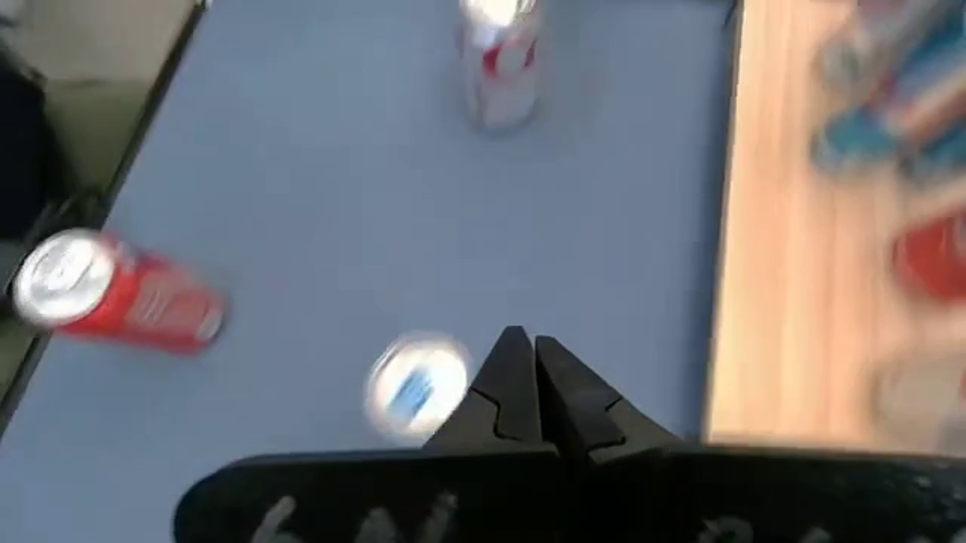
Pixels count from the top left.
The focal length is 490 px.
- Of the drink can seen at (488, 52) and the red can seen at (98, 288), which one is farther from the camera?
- The drink can is farther.
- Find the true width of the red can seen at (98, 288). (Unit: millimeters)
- Roughly 58 mm.
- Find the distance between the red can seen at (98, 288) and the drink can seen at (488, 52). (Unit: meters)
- Roughly 0.292 m.
